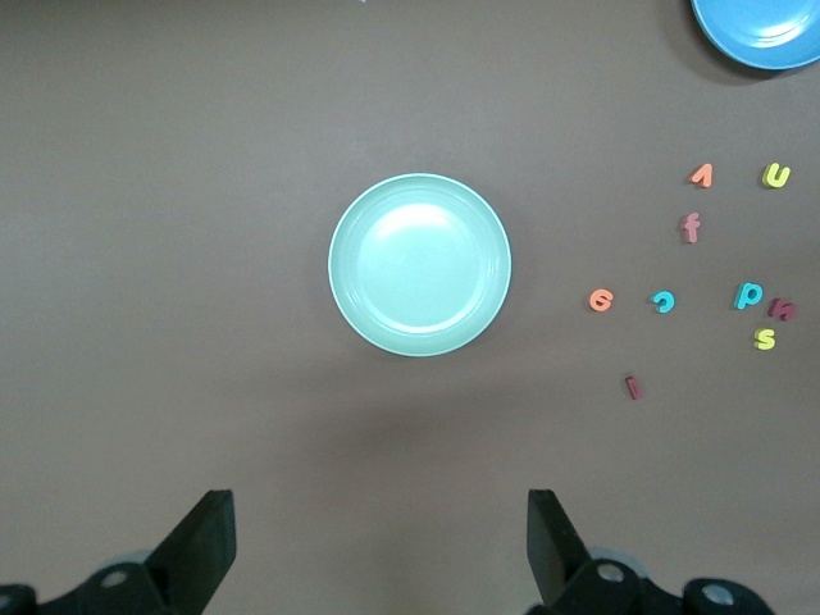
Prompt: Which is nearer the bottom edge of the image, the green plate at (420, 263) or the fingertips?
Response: The fingertips are closer to the bottom edge than the green plate at (420, 263).

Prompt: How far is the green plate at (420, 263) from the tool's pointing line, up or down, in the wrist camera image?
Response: That's 3.3 in up, gripper frame.

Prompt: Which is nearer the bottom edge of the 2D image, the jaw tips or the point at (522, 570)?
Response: The point at (522, 570) is nearer the bottom of the 2D image than the jaw tips.

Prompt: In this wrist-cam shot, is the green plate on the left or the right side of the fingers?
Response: Right, no doubt.

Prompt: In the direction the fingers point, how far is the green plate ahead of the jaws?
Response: About 15.8 in along the axis.

